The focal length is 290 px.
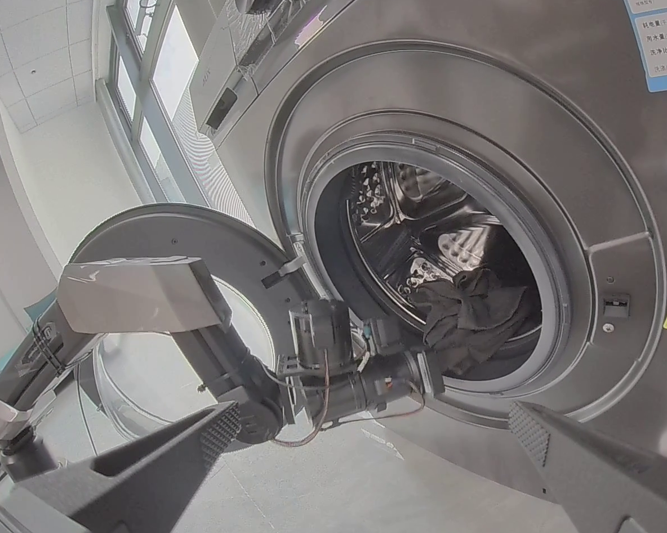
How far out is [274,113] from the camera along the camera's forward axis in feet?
0.941

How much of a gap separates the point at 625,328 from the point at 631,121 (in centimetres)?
14.4

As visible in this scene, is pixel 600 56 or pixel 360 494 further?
pixel 360 494

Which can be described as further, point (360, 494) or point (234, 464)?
point (234, 464)

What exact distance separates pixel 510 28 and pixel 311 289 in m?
0.411

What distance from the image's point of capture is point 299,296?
0.440m

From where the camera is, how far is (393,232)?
0.628m

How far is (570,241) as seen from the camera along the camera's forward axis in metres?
0.152

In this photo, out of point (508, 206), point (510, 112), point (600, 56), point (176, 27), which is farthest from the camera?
point (176, 27)

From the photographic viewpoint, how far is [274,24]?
0.204 meters

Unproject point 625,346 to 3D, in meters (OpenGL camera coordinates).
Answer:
(0.211, -0.062, -0.147)

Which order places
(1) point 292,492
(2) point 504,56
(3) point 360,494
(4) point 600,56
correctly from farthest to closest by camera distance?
(1) point 292,492, (3) point 360,494, (2) point 504,56, (4) point 600,56

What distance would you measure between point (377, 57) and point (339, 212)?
0.239m

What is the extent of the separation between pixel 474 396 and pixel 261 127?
1.364 ft

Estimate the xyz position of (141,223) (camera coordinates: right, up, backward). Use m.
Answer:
(-0.268, 0.058, -0.372)

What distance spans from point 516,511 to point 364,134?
62.8 cm

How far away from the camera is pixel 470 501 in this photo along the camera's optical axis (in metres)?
0.420

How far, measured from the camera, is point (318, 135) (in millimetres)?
270

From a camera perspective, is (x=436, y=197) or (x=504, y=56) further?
(x=436, y=197)

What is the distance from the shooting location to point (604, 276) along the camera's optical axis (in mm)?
142

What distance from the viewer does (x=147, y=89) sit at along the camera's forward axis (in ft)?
6.898

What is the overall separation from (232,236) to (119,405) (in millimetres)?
356

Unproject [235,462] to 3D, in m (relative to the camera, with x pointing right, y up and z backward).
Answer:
(-0.309, -0.589, -0.779)
